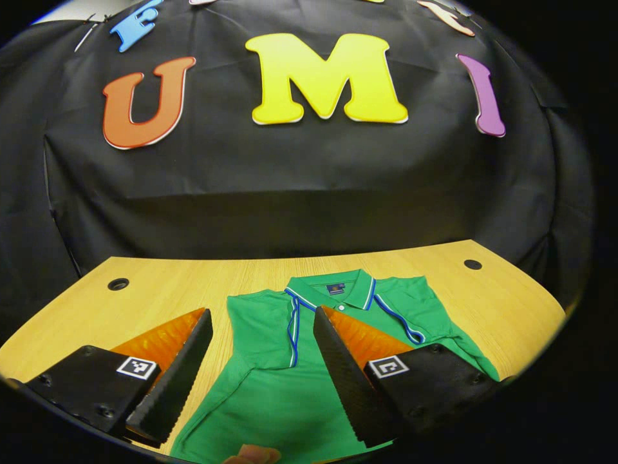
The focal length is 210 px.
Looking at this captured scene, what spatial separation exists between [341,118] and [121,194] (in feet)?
1.86

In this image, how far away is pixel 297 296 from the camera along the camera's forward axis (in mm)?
335

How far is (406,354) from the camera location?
0.252 feet

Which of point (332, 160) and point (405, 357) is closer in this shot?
point (405, 357)

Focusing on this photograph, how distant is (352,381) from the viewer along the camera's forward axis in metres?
0.07

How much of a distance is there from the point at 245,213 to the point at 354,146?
28.5 cm

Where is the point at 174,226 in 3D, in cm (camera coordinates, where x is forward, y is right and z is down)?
(40.2, -30.7, -1.6)

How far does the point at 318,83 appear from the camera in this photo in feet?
1.06

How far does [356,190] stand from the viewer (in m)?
0.44

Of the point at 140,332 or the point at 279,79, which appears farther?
the point at 279,79

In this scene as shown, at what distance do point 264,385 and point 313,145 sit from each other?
17.68 inches

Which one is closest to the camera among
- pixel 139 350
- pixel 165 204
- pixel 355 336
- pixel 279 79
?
pixel 139 350

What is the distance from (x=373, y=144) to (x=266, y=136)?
0.753ft

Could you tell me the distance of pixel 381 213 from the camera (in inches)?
18.64

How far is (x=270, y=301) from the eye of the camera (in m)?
0.33

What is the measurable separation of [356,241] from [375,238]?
5.4 centimetres

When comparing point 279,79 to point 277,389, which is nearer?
point 277,389

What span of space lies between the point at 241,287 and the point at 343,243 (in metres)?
0.26

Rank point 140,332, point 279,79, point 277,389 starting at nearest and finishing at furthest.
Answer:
point 277,389, point 140,332, point 279,79

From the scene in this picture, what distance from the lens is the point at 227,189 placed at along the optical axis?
388mm

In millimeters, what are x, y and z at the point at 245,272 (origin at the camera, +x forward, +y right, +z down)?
(413, -132, 99)

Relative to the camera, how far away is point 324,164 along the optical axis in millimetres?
402

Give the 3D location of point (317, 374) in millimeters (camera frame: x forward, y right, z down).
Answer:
(183, 19, 181)
